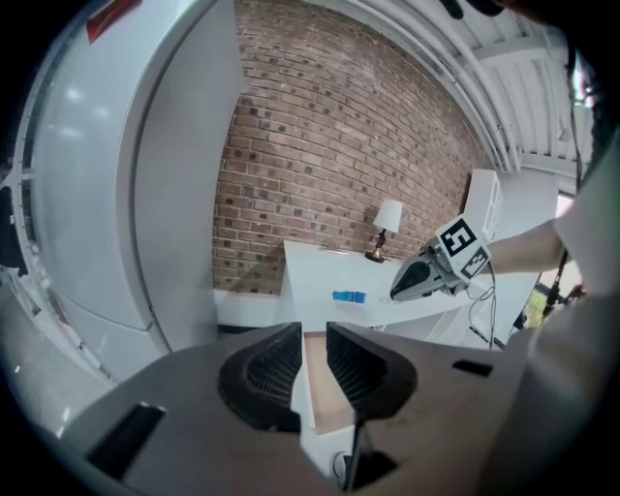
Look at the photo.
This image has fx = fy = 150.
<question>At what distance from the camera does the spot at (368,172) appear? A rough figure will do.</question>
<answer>79 cm</answer>
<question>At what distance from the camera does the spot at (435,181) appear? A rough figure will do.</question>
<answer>94 cm</answer>
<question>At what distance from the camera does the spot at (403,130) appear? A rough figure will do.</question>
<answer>73 cm</answer>
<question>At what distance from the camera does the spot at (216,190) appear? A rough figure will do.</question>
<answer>64 cm</answer>
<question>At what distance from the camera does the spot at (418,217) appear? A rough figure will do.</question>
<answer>102 cm</answer>
